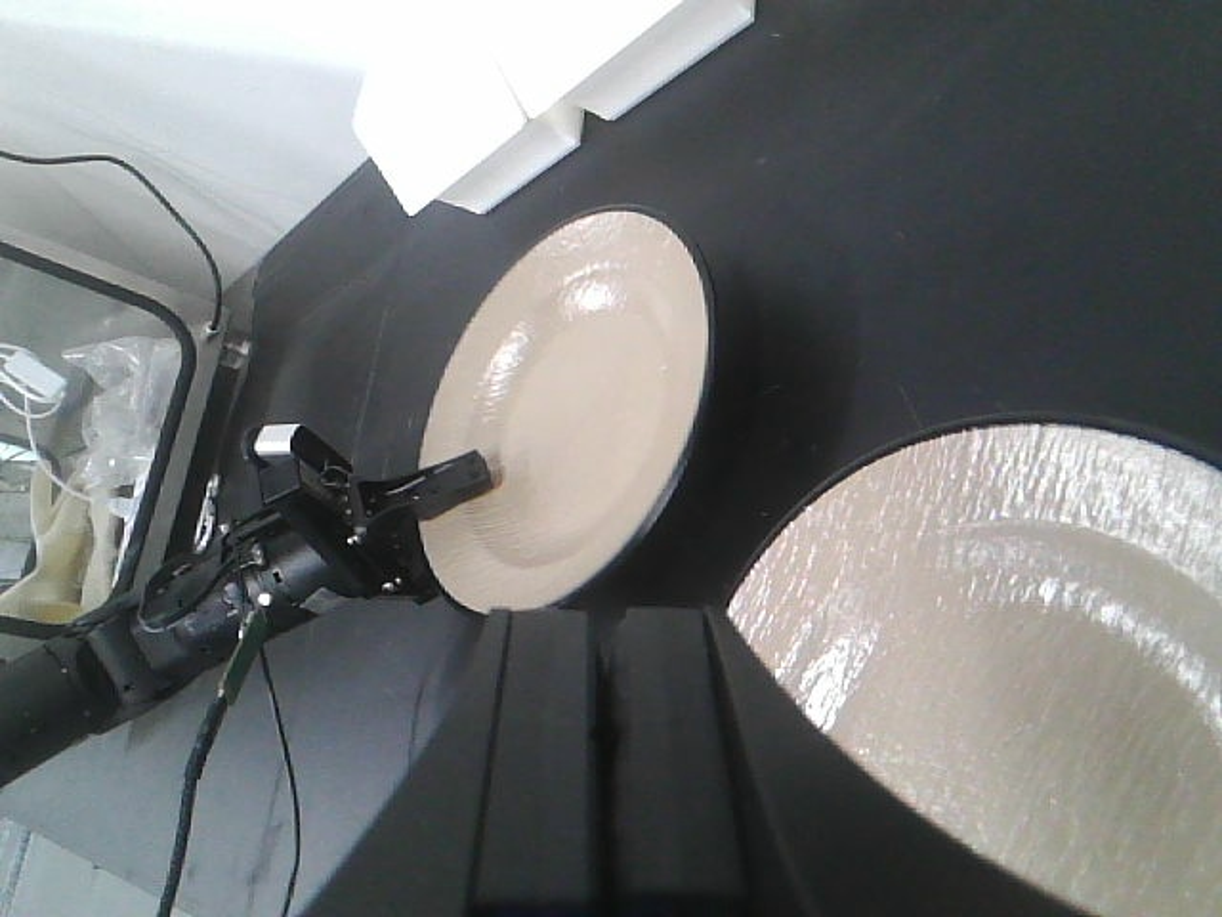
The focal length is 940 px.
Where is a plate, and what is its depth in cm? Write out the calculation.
Location: (579, 363)
Edge pixels: (486, 610), (644, 215)
Span in the image = sqrt((644 - 486)^2 + (610 - 215)^2) = 425 px
Real span: about 19.7 cm
Depth = focal length * real span / span in the image = 940 * 19.7 / 425 = 43.6 cm
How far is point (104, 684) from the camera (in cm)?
48.8
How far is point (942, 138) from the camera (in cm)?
39.6
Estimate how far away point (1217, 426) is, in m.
0.276
